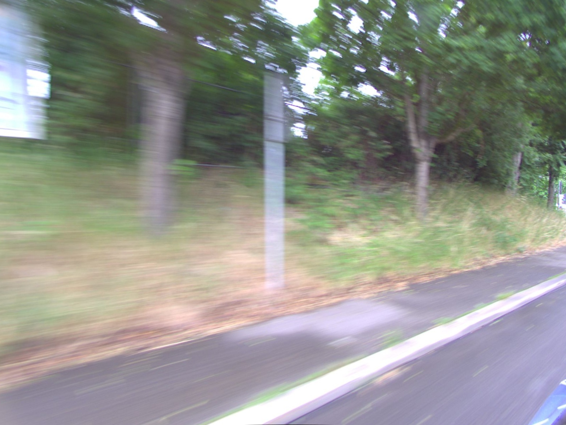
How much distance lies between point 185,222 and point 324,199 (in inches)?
157

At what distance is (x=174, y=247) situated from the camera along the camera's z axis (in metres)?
4.72

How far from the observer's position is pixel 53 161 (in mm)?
5276

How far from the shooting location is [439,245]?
840 cm

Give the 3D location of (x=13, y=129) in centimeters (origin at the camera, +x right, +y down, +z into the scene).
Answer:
(-424, -125, 561)

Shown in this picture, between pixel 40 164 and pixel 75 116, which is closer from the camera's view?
pixel 40 164

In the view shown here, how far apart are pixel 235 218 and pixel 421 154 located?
6341mm

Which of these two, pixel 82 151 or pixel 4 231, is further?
pixel 82 151

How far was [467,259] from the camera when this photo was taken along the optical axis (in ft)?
27.2

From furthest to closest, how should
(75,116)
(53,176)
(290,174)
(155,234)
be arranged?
1. (290,174)
2. (75,116)
3. (53,176)
4. (155,234)

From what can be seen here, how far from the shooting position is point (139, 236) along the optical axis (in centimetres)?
487

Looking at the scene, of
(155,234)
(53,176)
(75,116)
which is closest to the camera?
(155,234)

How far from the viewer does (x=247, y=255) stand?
557cm

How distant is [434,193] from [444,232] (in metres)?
4.41

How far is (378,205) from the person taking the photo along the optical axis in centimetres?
997

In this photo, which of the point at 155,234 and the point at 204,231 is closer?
the point at 155,234

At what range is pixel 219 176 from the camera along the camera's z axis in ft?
26.4

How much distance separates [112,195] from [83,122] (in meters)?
1.94

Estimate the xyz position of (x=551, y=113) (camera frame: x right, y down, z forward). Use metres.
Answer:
(8.63, -3.07, 11.06)

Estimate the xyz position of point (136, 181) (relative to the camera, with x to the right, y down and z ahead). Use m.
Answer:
(-2.44, -0.50, 5.91)

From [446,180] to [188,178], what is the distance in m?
12.4

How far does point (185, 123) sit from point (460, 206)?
33.0ft

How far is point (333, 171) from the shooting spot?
10154mm
